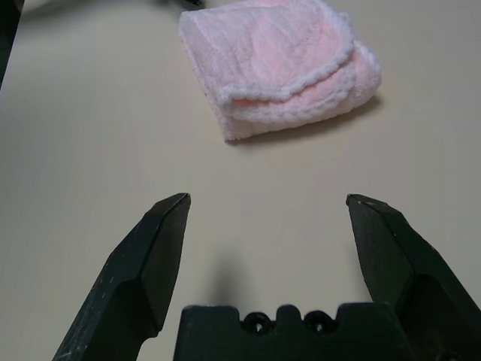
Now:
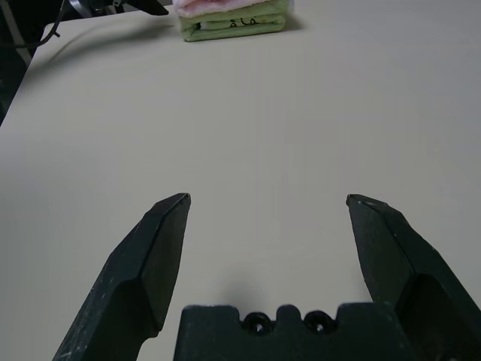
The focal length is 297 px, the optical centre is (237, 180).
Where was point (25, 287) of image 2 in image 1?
[64, 174]
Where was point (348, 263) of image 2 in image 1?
[340, 161]
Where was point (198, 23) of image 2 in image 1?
out of view
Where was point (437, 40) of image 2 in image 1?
out of view
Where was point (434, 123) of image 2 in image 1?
[433, 51]
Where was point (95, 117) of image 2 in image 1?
[106, 37]
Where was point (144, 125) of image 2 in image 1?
[155, 46]
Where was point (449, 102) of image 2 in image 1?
[453, 31]
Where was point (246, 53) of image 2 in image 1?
out of view
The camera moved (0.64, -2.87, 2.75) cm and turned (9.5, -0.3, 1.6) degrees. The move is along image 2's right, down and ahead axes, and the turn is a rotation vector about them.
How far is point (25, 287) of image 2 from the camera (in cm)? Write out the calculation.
Same point in image 1: (64, 174)
Lens distortion: small
With the camera's turn undone = (64, 174) rotated by (-9.5, 0.3, -1.6) degrees = (65, 228)
Disparity in y = 228 - 287 = -59 px
Pixels from centre = 228 - 180 = 48 px
Depth = (focal length * move down - pixels from centre * move ahead) / disparity = (297 * (-2.87) - 48 * 2.75) / (-59) = (-852.39 - 132) / (-59) = -984.39 / (-59) = 16.7 cm
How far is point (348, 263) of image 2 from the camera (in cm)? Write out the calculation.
Same point in image 1: (340, 161)
Lens distortion: small
With the camera's turn undone = (340, 161) rotated by (-9.5, 0.3, -1.6) degrees = (342, 207)
Disparity in y = 207 - 263 = -56 px
Pixels from centre = 207 - 180 = 27 px
Depth = (focal length * move down - pixels from centre * move ahead) / disparity = (297 * (-2.87) - 27 * 2.75) / (-56) = (-852.39 - 74.25) / (-56) = -926.64 / (-56) = 16.5 cm
